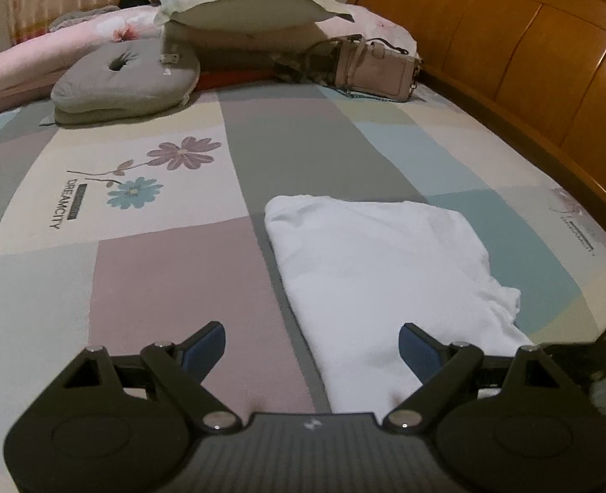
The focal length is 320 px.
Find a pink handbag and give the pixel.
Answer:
(375, 72)

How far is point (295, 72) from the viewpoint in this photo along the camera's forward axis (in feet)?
2.293

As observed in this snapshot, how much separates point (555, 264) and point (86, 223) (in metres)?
0.638

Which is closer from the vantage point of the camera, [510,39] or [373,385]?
[373,385]

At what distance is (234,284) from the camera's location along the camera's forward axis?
277mm

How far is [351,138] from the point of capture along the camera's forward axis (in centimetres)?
52.2

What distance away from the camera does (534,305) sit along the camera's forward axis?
304 millimetres

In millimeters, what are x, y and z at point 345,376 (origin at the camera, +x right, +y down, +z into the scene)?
(29, 90, 206)

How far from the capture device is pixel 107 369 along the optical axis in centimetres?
7.3

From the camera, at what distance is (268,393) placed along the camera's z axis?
21.0cm

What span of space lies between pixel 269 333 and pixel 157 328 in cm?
9.4

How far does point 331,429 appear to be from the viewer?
0.058 meters

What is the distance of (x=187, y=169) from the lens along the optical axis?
0.400 metres

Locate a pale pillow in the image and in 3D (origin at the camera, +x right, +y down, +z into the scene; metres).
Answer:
(248, 4), at (-0.119, -0.506, 0.513)

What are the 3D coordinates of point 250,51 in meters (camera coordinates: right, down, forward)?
(-0.142, -0.511, 0.710)

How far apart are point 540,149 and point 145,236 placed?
0.875m

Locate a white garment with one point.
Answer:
[379,263]

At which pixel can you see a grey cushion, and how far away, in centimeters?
(125, 80), 47.1 centimeters

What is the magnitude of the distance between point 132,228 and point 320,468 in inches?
13.00

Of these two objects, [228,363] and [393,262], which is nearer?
[228,363]

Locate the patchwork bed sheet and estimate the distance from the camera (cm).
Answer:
(167, 272), 27.7 cm

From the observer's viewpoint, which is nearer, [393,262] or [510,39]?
[393,262]
